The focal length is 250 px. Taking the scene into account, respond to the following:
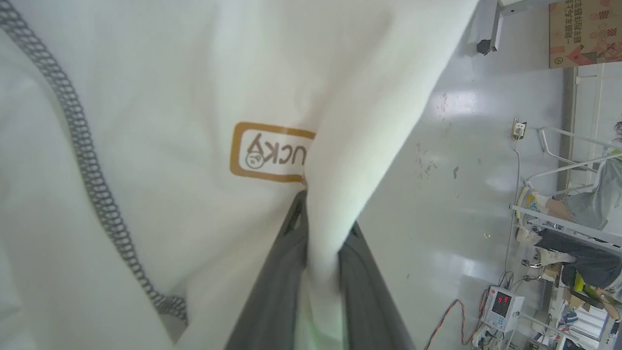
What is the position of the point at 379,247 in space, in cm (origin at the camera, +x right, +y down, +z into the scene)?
(23.2, 24.7, 83.4)

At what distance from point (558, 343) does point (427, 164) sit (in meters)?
3.149

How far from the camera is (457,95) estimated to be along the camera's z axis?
100.1 centimetres

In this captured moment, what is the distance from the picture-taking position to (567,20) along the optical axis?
1588 millimetres

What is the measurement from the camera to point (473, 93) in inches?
42.51

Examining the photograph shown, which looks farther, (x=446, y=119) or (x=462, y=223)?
(x=462, y=223)

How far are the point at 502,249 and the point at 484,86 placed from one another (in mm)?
1089

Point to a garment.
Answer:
(165,95)

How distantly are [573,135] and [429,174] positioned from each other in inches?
88.74

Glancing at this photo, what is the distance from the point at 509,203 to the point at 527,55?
0.900 m

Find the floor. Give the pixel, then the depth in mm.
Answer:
(441, 206), 1039 mm

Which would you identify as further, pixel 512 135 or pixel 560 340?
pixel 560 340

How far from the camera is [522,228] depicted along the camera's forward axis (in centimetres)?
167.0

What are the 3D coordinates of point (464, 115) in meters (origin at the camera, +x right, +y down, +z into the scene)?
(0.663, -0.257, 1.056)

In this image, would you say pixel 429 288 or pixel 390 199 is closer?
pixel 390 199

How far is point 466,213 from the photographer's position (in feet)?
3.880

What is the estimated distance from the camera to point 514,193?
1.575 m

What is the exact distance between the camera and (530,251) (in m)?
1.950

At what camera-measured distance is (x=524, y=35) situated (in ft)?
4.519
